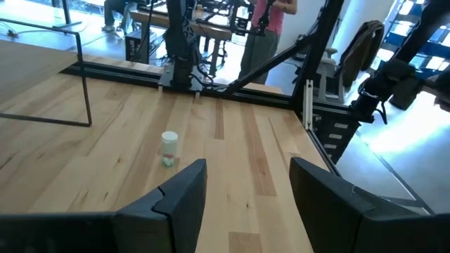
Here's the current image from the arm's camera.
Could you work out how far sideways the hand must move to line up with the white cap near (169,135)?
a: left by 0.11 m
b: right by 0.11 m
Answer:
a
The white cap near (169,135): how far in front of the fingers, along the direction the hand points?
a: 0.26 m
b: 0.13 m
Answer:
a
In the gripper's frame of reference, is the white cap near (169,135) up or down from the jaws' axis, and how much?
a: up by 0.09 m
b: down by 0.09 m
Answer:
b
